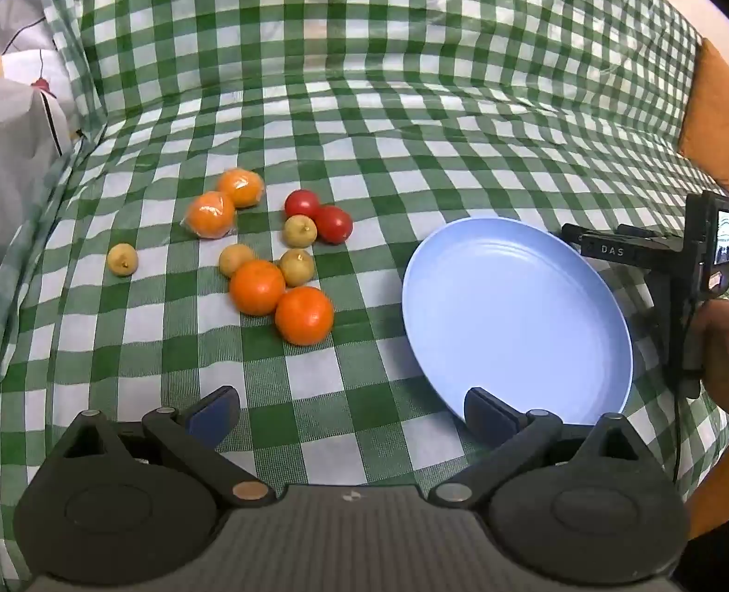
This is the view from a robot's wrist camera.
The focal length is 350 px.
depth to the surface at (638, 323): 27 cm
the surface at (442, 194)–the surface at (257, 148) distance: 20 cm
range to the surface at (257, 148): 34 cm
spatial distance the surface at (438, 58) to the surface at (490, 226): 37 cm
depth reading for the surface at (583, 154): 43 cm
farther one between the surface at (521, 404) and the surface at (438, 58): The surface at (438, 58)
depth reading for the surface at (490, 226): 28 cm
